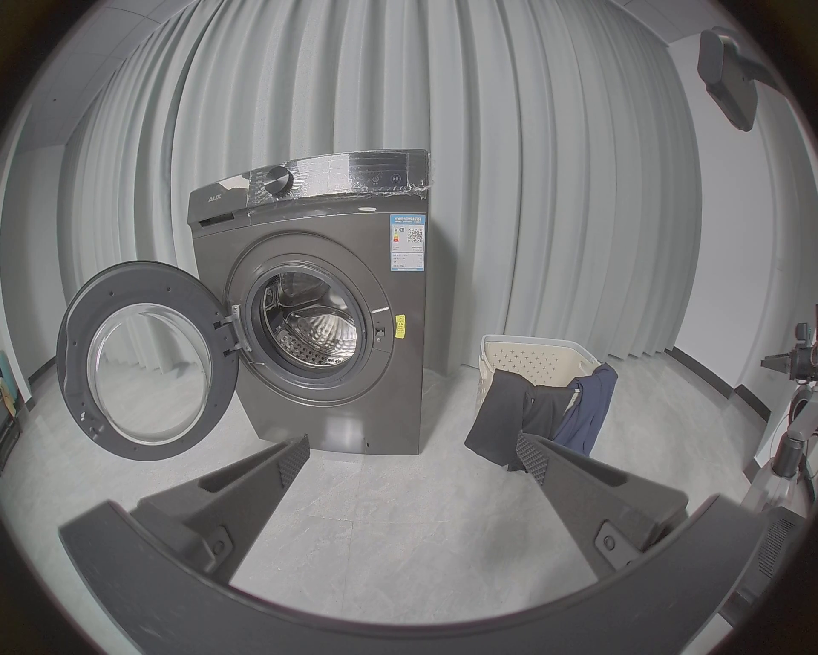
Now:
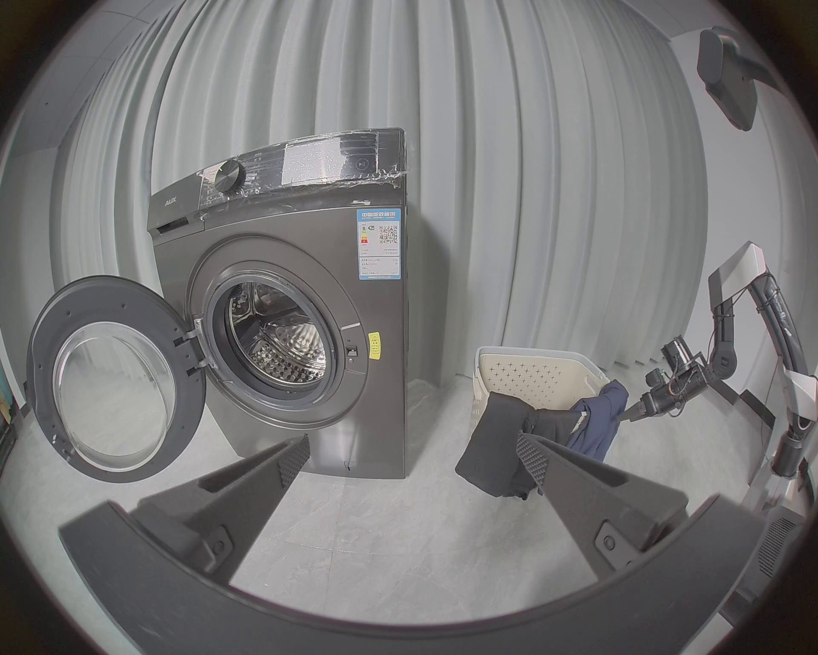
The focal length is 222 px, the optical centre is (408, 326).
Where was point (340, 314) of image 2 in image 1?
[372, 299]
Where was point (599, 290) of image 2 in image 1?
[594, 287]
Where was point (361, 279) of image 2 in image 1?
[392, 270]
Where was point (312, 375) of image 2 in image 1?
[333, 361]
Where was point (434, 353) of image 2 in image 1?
[442, 344]
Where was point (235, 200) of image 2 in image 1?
[284, 201]
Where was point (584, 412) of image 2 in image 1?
[578, 389]
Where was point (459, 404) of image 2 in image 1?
[464, 391]
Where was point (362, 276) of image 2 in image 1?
[393, 268]
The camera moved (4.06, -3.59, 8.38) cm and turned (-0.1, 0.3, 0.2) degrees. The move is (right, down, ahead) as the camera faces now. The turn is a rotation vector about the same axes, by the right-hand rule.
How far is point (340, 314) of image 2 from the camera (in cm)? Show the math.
In image 1: (372, 299)
Lens distortion: small
Corrected for the turn = (372, 299) rotated by (0.1, -0.3, -0.2) degrees = (371, 299)
Shift in x = 371 - 340 = 31 px
Pixels from centre = 371 - 408 = -37 px
Depth = (focal length · move right - pixels from centre · move ahead) / shift = (222 · 4.06 - (-37) · 8.38) / 31 = (901.32 - (-310.06)) / 31 = 1211.38 / 31 = 39.1 cm
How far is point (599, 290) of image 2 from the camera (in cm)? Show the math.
In image 1: (594, 287)
Lens distortion: too large to triangulate
Depth by eye ≈ 87.1 cm
